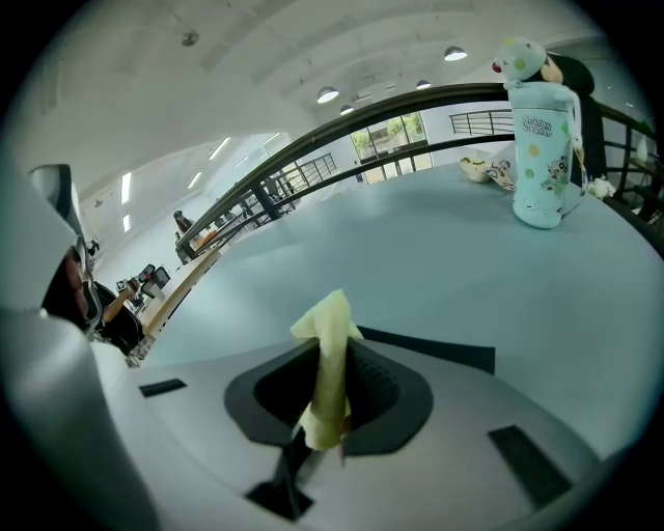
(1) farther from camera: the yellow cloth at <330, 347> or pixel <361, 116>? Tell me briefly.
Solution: pixel <361, 116>
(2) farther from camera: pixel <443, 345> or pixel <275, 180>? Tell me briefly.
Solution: pixel <275, 180>
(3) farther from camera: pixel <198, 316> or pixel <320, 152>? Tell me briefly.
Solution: pixel <320, 152>
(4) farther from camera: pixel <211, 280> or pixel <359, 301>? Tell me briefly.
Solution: pixel <211, 280>
